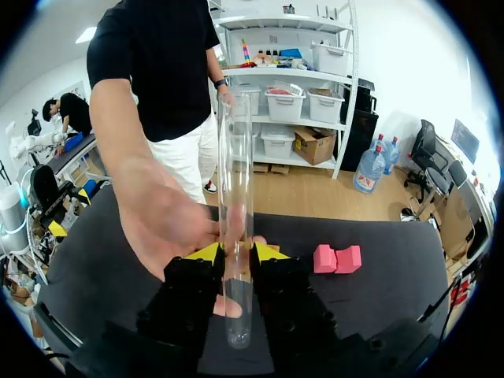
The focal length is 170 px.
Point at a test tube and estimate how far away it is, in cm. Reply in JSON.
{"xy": [235, 169], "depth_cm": 9.6}
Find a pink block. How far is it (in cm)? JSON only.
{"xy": [324, 257], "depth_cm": 23.5}
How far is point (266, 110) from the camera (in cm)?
135.4
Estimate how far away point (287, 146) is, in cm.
145.1
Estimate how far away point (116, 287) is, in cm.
21.9
